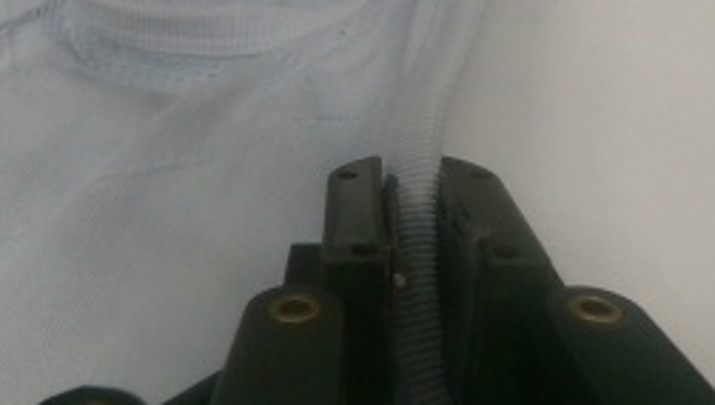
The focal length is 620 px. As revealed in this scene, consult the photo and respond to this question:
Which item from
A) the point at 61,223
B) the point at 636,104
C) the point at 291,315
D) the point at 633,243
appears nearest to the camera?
the point at 291,315

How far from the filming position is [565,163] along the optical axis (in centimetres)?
17.9

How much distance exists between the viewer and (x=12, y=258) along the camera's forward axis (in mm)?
142

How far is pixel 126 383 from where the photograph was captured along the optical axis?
123mm

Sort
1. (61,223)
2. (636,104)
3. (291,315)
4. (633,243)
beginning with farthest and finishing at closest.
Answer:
(636,104) → (633,243) → (61,223) → (291,315)

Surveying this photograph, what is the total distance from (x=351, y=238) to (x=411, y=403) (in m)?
0.027

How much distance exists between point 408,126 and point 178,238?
0.208 ft

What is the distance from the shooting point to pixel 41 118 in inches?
6.52

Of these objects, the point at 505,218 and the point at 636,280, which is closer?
the point at 505,218

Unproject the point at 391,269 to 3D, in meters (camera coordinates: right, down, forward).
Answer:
(0.004, 0.009, 0.081)

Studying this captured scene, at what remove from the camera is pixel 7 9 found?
0.179m

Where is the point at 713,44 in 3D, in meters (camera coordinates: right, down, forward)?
(0.118, -0.053, 0.205)

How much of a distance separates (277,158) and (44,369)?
0.071 meters

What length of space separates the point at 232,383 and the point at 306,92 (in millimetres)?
116

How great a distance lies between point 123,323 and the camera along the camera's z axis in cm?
13.1

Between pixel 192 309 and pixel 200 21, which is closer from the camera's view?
pixel 192 309

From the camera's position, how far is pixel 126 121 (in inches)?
6.57

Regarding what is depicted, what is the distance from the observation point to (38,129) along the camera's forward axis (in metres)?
0.164

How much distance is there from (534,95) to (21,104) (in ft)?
0.487

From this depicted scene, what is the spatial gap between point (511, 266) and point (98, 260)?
10.1 centimetres

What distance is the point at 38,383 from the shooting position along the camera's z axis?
0.122 m

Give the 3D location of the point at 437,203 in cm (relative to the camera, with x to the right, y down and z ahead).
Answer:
(1.3, 0.0, 10.1)

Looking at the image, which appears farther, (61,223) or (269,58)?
(269,58)
